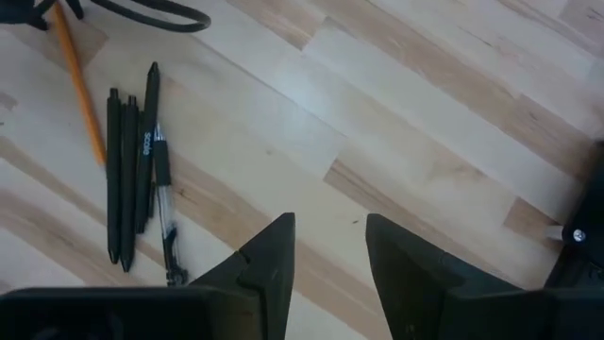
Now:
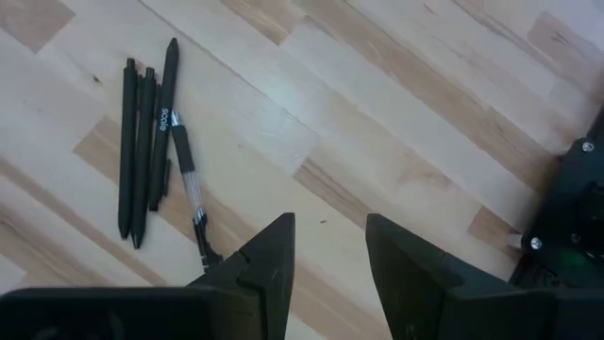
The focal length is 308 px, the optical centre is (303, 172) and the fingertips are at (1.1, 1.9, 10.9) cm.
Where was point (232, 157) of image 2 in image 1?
[262, 164]
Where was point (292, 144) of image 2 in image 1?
[320, 147]
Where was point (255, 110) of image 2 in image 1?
[283, 117]
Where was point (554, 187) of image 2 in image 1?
[597, 174]
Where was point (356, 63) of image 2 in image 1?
[380, 61]
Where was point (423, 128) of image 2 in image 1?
[451, 122]
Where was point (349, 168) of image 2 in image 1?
[378, 167]
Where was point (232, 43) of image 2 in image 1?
[257, 53]
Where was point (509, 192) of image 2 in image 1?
[546, 181]
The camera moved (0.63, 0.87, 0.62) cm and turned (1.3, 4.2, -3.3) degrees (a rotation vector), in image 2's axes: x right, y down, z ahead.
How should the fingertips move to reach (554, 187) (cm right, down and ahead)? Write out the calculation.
Match in image 1: (597, 174)
Lens distortion: small
Corrected for the turn = (597, 174) rotated by (-1.3, -4.2, 3.3) degrees = (556, 196)
Parallax in y = 196 - 187 = 9 px, too small to triangulate
Depth by eye ~ 27.0 cm
Right of the camera ~ 22.4 cm
Down from the camera ~ 1.4 cm
From the fingertips = (right, down, depth) - fingertips = (22.4, 1.4, 27.0) - (1.1, 1.9, 10.9) = (21.3, -0.5, 16.1) cm
If I closed now, would that point be between the fingertips? no
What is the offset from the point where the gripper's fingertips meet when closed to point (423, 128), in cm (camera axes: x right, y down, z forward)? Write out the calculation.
Match in image 1: (451, 122)
Lens distortion: small
Corrected for the turn = (451, 122) rotated by (-1.3, -4.2, 3.3) degrees = (426, 138)
Parallax in y = 138 - 128 = 10 px
Pixels from centre = 138 - 172 = -34 px
Depth = (focal length * move down - pixels from centre * move ahead) / parallax = (308 * 0.87 - (-34) * 0.62) / 10 = (267.96 - (-21.08)) / 10 = 289.04 / 10 = 28.9 cm
Right of the camera = (x - centre x) * depth / focal length = (423 - 303) * 28.9 / 308 = 11.3 cm
Down from the camera = (y - centre y) * depth / focal length = (128 - 172) * 28.9 / 308 = -4.1 cm
From the fingertips = (right, down, depth) - fingertips = (11.3, -4.1, 28.9) - (1.1, 1.9, 10.9) = (10.2, -6.0, 18.0) cm
If I closed now, would that point be between the fingertips? no
